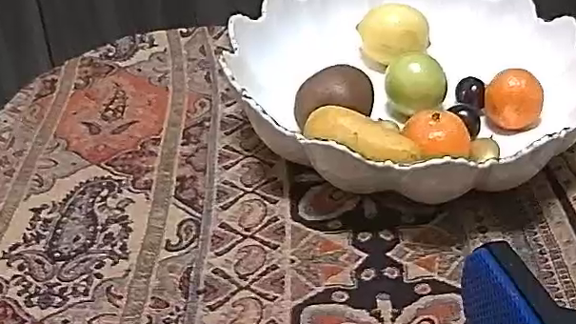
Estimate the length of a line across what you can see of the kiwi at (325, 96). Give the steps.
Real span ≈ 5.6 cm
Opposite edges: (294, 104), (372, 85)
Apparent span = √((372 − 294)² + (104 − 85)²) = 80 px
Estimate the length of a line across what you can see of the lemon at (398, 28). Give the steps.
Real span ≈ 5.9 cm
Opposite edges: (360, 45), (424, 18)
Apparent span = √((424 − 360)² + (45 − 18)²) = 69 px
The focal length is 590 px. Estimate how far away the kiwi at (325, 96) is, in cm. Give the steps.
Distance = focal length × real span ÷ apparent span = 590 × 5.6 ÷ 80 = 41.3 cm
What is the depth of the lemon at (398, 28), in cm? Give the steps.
Distance = focal length × real span ÷ apparent span = 590 × 5.9 ÷ 69 = 50.4 cm
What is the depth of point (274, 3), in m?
0.50
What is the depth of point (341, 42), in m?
0.51
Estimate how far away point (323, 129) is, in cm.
34.7
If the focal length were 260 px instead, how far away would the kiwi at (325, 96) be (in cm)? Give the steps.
Distance = focal length × real span ÷ apparent span = 260 × 5.6 ÷ 80 = 18.2 cm
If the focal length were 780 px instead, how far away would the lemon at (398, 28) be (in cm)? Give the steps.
Distance = focal length × real span ÷ apparent span = 780 × 5.9 ÷ 69 = 66.7 cm
